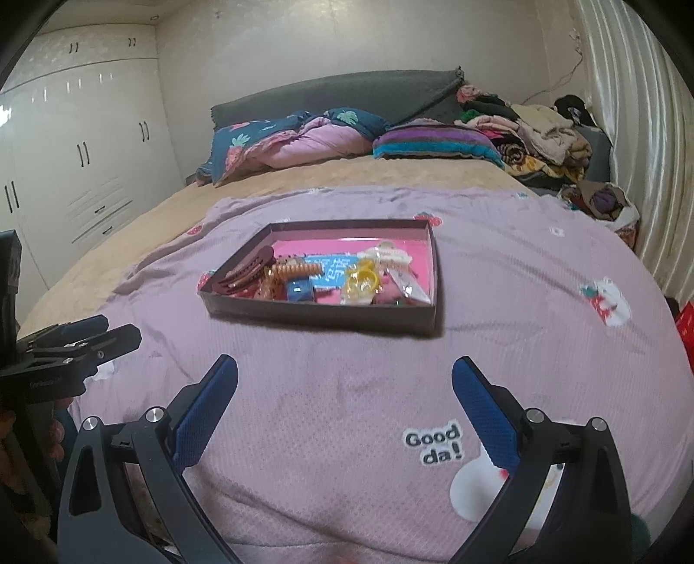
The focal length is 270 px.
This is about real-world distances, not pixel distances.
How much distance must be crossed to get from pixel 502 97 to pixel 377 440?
2.416 meters

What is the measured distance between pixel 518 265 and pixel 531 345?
0.154 metres

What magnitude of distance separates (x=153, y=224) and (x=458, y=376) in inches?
49.13

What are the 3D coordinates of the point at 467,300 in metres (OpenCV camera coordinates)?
(0.147, 0.018, 0.294)

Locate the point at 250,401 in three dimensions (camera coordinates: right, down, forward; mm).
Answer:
(-90, 110, 226)

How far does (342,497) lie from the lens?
149mm

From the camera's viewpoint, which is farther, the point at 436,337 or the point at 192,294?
the point at 192,294

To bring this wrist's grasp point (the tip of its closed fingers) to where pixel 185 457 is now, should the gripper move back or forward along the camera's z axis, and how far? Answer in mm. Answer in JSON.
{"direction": "back", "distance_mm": 72}

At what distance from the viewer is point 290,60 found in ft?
5.440

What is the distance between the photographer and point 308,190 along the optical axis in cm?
75.1

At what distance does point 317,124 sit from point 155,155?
79.70 inches

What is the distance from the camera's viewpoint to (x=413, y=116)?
1.684 m

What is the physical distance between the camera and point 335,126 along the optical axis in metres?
1.228

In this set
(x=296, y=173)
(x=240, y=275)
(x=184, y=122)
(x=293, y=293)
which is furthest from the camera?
(x=184, y=122)

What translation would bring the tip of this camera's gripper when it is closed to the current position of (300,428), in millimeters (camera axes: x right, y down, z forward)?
(-38, 84, 71)

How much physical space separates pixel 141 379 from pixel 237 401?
15.7cm

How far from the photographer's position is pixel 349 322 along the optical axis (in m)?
0.281

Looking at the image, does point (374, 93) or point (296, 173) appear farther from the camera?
point (374, 93)

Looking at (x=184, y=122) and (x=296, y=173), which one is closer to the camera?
(x=296, y=173)

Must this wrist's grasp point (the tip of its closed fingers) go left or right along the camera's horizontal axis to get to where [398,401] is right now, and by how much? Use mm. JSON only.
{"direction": "right", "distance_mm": 45}

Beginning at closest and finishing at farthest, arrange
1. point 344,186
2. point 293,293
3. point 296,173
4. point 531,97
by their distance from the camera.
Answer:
point 293,293 → point 344,186 → point 296,173 → point 531,97

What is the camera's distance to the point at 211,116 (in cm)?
201.3

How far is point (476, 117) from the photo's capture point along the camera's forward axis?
4.222ft

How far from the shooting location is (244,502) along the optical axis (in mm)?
146

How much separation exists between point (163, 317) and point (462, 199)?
670 millimetres

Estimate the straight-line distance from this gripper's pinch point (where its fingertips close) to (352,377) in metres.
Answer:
0.119

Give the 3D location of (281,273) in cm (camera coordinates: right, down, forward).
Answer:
(-7.9, -1.5, 32.9)
